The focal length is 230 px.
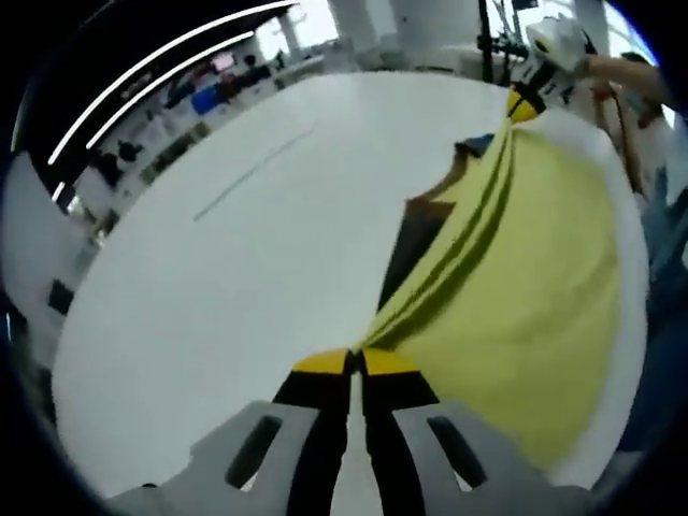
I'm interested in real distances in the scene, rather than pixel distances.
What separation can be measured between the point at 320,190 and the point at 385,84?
0.480m

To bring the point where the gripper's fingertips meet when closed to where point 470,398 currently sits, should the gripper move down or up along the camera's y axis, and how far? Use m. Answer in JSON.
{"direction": "down", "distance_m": 0.032}

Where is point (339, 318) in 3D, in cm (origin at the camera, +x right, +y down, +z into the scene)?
(-1.0, 4.7, 15.6)

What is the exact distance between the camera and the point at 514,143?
223 mm

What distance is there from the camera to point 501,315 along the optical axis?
11.9 centimetres

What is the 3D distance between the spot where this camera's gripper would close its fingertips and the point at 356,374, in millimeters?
26

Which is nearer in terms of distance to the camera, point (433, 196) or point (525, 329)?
point (525, 329)

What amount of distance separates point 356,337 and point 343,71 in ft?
7.852

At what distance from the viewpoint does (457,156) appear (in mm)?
231

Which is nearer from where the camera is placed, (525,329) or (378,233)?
(525,329)

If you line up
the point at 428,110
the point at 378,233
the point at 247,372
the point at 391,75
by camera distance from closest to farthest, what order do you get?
1. the point at 247,372
2. the point at 378,233
3. the point at 428,110
4. the point at 391,75

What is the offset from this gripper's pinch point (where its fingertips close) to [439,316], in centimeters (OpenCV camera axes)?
(5.7, -1.0, 0.8)

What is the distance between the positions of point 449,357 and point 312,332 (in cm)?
9.4

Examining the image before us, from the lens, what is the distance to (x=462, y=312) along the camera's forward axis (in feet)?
0.424

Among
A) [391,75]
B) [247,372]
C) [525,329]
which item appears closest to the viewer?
[525,329]

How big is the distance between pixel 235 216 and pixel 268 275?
0.121 metres

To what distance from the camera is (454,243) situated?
14.9 cm

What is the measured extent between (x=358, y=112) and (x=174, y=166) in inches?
26.61

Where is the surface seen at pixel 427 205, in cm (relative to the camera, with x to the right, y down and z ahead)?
(6.5, -4.0, 19.1)

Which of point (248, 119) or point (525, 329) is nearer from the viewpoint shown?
point (525, 329)

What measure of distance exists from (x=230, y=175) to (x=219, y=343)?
29.9 centimetres

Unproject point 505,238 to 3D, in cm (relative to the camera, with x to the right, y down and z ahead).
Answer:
(12.2, -1.1, 15.3)

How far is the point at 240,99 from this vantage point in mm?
1584

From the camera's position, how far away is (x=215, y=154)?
1.530 feet

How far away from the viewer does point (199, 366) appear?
0.492 feet

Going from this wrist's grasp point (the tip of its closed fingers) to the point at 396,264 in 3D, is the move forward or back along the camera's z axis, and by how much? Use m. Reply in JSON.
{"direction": "forward", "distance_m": 0.040}

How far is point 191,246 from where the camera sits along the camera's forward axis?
253mm
